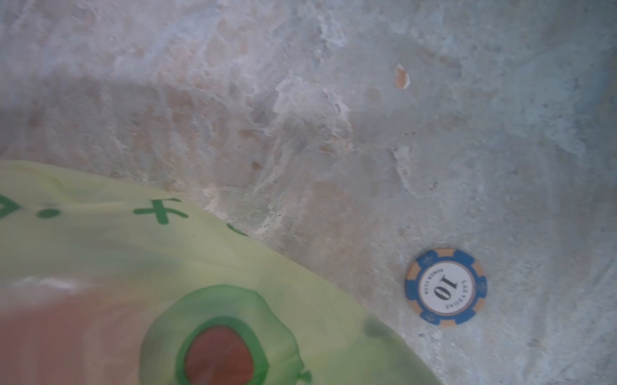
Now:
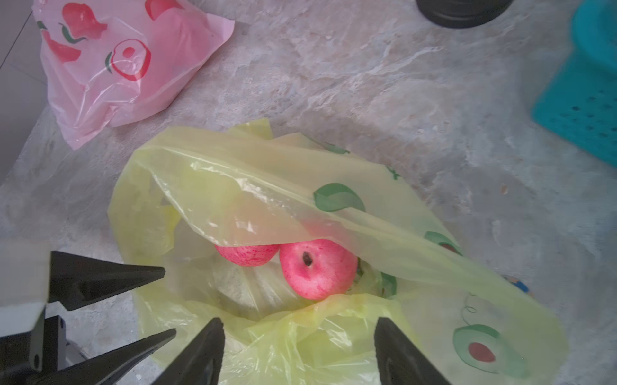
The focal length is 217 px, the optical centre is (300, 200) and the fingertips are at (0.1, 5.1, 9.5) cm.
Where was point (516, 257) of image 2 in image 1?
[445, 206]
